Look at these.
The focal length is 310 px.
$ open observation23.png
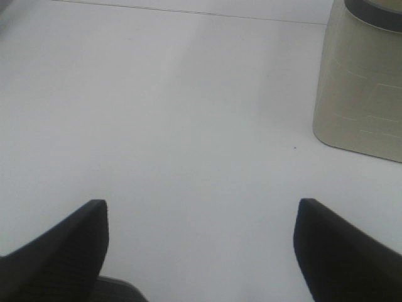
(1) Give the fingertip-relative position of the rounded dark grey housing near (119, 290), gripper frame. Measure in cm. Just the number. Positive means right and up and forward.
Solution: [-8.2, -19.1, 15.2]
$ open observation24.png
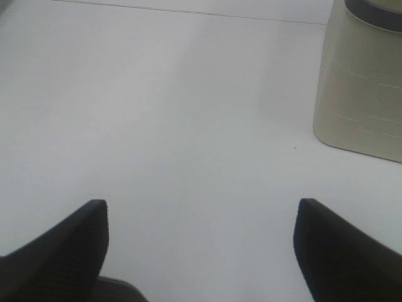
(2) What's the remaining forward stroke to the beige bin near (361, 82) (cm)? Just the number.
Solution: 26.3
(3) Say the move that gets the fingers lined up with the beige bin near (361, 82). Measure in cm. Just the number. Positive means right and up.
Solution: [19.2, 0.3]
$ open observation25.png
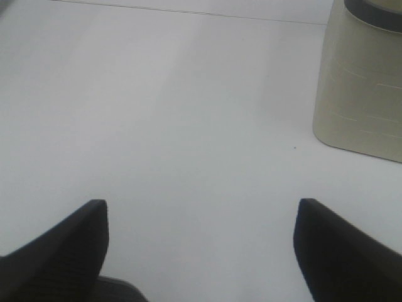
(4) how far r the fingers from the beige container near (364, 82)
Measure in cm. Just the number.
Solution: 32.6
